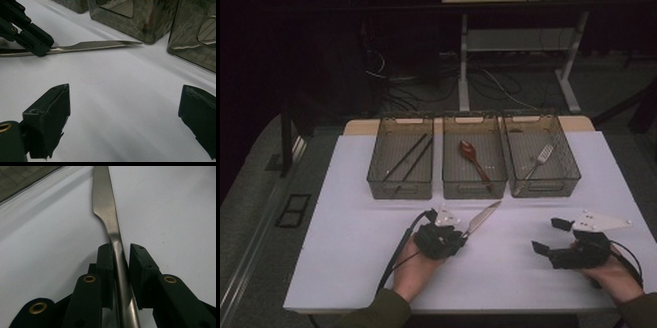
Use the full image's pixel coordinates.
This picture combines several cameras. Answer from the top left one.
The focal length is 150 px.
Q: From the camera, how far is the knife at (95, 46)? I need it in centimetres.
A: 22.0 cm
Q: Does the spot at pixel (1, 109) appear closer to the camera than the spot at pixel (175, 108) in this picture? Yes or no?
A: No
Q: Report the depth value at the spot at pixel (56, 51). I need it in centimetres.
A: 22.4 cm
